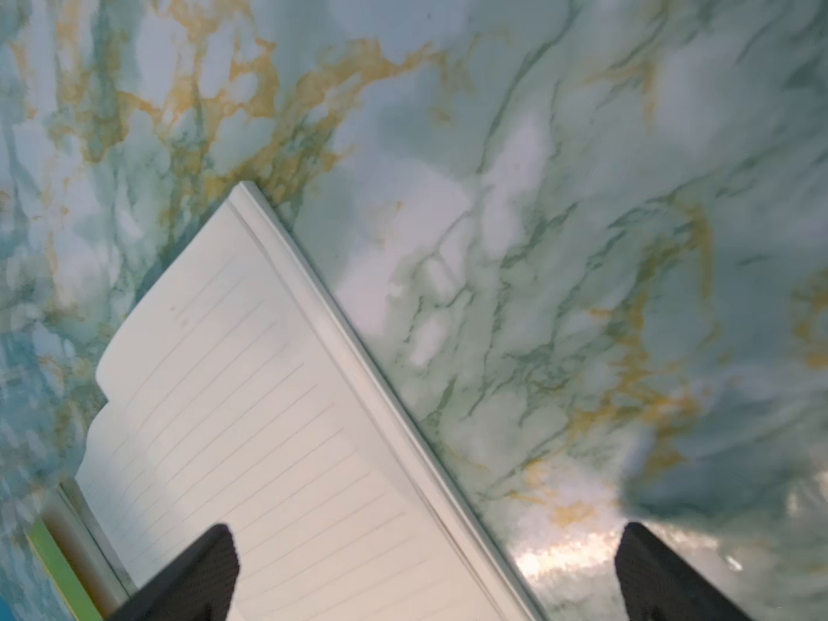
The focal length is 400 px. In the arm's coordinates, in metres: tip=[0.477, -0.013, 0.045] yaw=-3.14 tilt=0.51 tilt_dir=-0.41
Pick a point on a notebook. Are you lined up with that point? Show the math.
Notebook: pixel (254, 427)
Going straight down, the gripper lands at: (460, 470)
Offset right in the picture ≈ -0.088 m
Offset up in the picture ≈ -0.009 m, after correcting for the viewing angle (in raw pixels, the point is above the landing spot)
Picture right, in the arm's axes = (cos(yaw), sin(yaw)) = (cos(-3.14), sin(-3.14)) = (-1.000, -0.002)
Picture up, in the arm's axes = (-sin(yaw), cos(yaw)) = (0.002, -1.000)
Move = offset right × picture right + offset up × picture up = -0.088 × (-1.000, -0.002) + (-0.009) × (0.002, -1.000) = (0.088, 0.009) m
Target = tip + move = (0.477, -0.013) + (0.088, 0.009) = (0.565, -0.004) m
Distance to move = √(0.088² + 0.009²) = 0.088 m
Lined up (within 0.02 m)? 0.088 ≥ 0.02, so no
